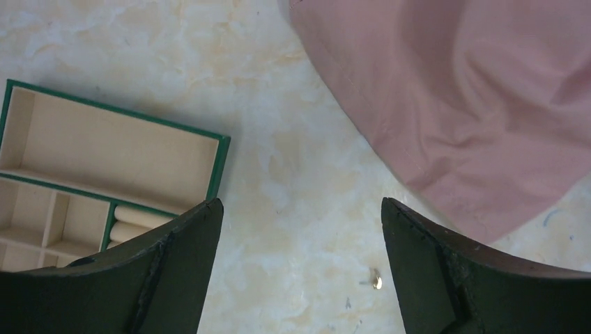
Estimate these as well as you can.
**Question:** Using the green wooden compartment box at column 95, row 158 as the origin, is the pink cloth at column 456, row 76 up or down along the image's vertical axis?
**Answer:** Up

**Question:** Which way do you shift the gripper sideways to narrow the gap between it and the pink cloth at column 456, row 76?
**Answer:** Right

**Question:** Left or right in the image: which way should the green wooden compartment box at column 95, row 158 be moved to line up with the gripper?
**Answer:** Right

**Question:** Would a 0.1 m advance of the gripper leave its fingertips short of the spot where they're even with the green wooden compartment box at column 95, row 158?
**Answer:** No

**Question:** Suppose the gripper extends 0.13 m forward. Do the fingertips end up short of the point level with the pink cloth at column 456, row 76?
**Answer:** No

